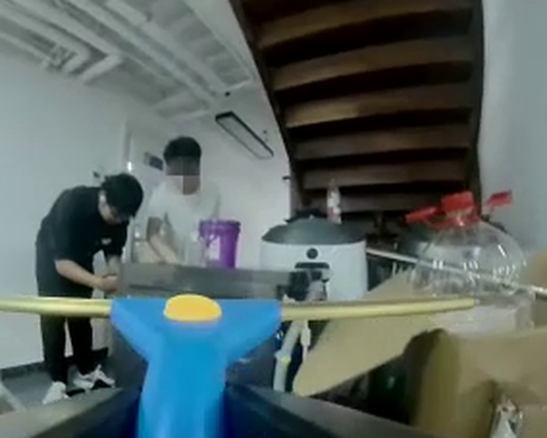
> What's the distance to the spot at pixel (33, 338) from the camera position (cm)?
138.9 centimeters.
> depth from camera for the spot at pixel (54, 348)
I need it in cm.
118.9 centimeters.
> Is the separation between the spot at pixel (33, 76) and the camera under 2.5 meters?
Yep.
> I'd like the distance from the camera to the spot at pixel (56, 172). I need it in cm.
167.2 centimeters.
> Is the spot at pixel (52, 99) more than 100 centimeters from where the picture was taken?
Yep.
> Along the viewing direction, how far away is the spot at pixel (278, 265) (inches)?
54.9 inches.
